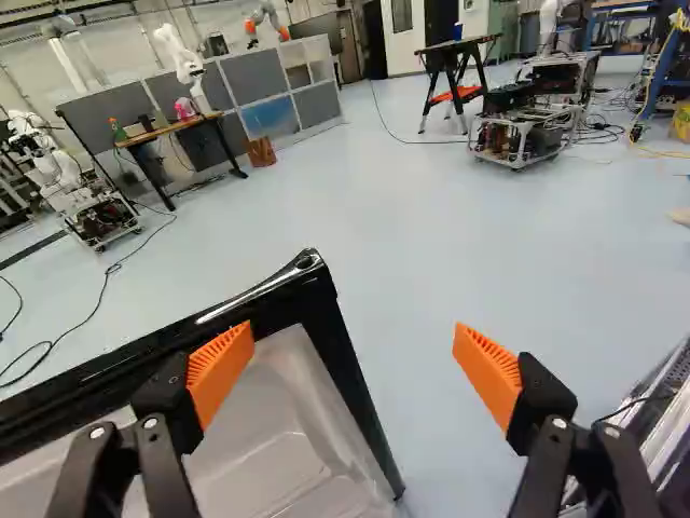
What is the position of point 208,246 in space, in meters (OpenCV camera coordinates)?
(-1.164, -0.186, 2.036)

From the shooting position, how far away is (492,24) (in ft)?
18.51

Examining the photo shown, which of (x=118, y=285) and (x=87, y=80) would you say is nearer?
(x=118, y=285)

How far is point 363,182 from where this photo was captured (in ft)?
7.75

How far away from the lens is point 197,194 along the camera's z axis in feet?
10.10

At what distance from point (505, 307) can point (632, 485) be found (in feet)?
3.71

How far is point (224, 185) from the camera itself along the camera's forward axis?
3159mm

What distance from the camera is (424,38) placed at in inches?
255.08

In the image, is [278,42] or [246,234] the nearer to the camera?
[246,234]

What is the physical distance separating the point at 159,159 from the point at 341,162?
7.142 feet

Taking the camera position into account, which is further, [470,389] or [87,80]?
[87,80]

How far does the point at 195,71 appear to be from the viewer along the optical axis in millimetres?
2372

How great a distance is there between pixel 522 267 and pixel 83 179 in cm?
347.2

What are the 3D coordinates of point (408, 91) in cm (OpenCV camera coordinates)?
(113.0, -385.2, 551.1)

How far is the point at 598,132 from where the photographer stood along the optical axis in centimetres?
221.0

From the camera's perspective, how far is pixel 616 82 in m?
3.39

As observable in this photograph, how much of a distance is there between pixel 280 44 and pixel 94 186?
112.21 inches

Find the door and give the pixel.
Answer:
[271, 431]
